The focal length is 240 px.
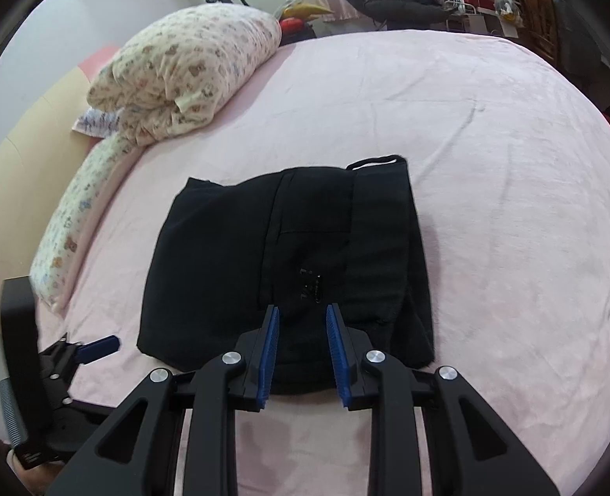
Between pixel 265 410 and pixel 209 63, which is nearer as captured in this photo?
pixel 265 410

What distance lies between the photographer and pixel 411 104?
343mm

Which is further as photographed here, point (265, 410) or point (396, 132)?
point (396, 132)

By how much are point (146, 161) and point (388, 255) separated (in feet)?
2.38

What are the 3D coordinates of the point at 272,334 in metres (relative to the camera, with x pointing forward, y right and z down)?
(0.097, -0.014, 0.036)

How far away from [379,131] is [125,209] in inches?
23.59

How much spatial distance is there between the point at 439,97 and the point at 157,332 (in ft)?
1.88

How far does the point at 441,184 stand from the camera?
25.2cm

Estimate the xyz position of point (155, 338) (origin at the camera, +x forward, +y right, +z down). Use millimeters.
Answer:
(216, -166, 100)

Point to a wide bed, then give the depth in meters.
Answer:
[478, 161], 0.248 meters

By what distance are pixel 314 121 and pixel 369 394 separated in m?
0.43

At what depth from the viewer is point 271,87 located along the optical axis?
1.781 feet

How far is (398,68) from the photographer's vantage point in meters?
0.43

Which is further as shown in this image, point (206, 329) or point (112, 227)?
point (112, 227)

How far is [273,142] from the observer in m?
0.40

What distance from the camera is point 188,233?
243 millimetres

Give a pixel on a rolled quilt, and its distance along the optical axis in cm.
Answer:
(184, 70), 39.9 cm

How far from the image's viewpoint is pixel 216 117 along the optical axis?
1.781ft

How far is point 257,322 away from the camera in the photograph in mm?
190
